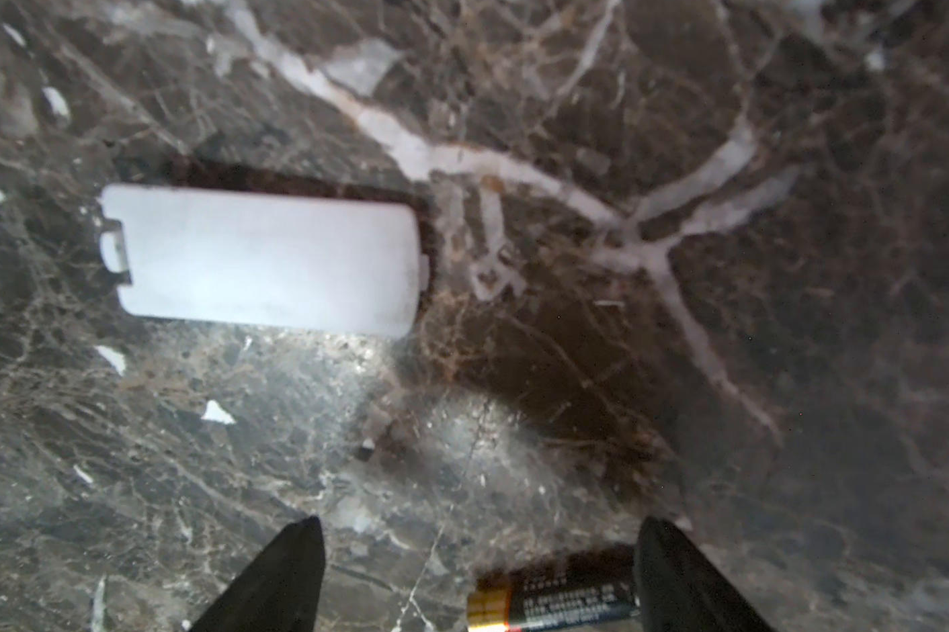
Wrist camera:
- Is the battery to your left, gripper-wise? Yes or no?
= No.
